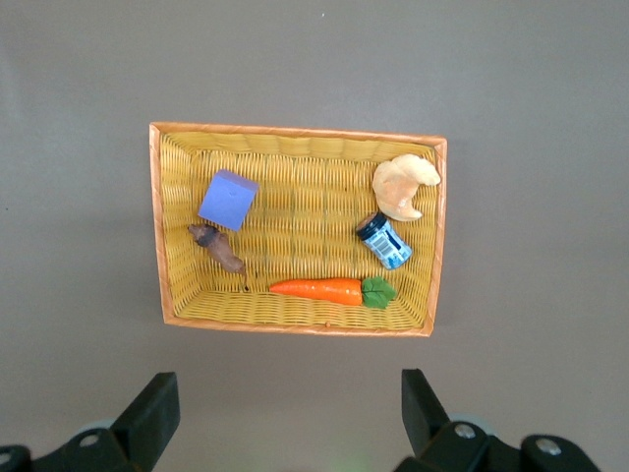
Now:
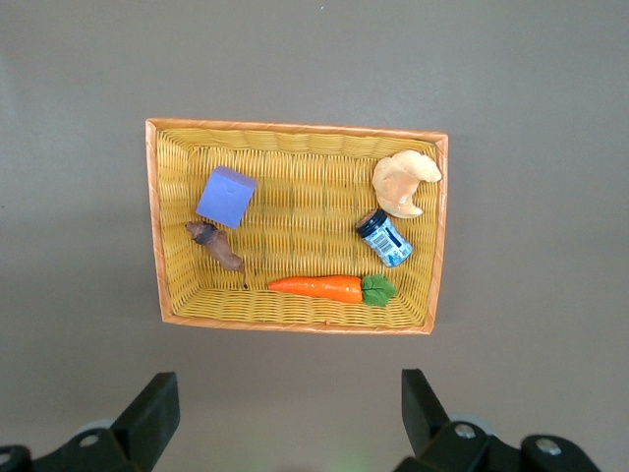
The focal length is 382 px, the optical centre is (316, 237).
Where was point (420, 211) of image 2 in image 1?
[419, 214]
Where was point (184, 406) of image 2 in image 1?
[184, 408]
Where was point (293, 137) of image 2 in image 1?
[294, 141]
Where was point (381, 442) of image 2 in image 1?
[381, 445]
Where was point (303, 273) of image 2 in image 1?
[303, 276]
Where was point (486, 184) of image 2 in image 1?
[484, 188]
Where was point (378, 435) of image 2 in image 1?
[378, 437]
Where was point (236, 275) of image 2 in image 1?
[237, 278]
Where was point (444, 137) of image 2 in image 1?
[443, 141]
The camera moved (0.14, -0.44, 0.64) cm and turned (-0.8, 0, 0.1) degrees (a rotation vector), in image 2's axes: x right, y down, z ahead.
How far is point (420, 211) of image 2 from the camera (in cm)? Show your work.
Match in image 1: (419, 214)
Lens distortion: small
With the camera's turn undone = (419, 214) rotated by (0.8, 0, -0.1) degrees = (419, 208)
Disparity in y = 208 − 211 = -3 px, too small to triangulate
Depth ≈ 53.1 cm
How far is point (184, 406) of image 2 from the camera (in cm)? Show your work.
Match in image 1: (184, 408)
Lens distortion: small
With the camera's turn undone = (184, 408) rotated by (0.8, 0, -0.1) degrees = (185, 402)
Disparity in y = 402 − 406 = -4 px, too small to triangulate
Depth ≈ 63.7 cm
